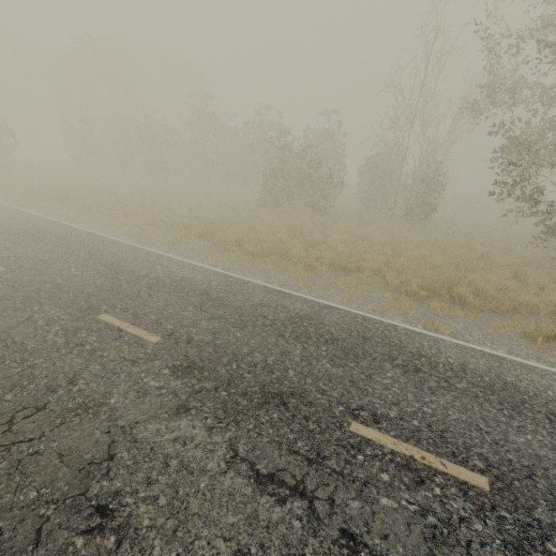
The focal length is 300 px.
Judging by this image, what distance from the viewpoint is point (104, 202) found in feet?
49.7

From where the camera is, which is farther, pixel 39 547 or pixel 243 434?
pixel 243 434

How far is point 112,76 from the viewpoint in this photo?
3133 centimetres

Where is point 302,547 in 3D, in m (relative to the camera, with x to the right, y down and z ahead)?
(0.23, 2.48, 2.84)

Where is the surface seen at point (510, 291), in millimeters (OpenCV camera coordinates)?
(8077, 436, 10288)

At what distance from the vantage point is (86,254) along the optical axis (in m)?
8.82

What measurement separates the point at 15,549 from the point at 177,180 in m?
27.0

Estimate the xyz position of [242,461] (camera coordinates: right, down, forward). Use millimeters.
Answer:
(-407, 2105, 3519)

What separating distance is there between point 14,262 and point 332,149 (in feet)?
72.3

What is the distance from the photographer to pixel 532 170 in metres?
7.92

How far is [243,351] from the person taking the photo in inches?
211

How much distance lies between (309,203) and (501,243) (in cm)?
1109

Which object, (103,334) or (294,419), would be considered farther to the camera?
(103,334)

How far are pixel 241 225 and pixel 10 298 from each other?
9.51 meters

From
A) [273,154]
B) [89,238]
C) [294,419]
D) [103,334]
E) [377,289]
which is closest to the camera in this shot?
[294,419]

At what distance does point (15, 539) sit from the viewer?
8.99 ft

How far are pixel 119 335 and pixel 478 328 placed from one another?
326 inches

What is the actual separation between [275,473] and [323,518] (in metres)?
0.64

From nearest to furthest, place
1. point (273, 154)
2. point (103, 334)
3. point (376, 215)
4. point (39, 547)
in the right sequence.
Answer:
point (39, 547), point (103, 334), point (273, 154), point (376, 215)

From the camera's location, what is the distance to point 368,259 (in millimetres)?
11082

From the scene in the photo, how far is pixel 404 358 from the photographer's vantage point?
5.72m

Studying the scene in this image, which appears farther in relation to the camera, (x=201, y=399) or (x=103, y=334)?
(x=103, y=334)

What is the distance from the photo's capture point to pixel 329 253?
11.1 m
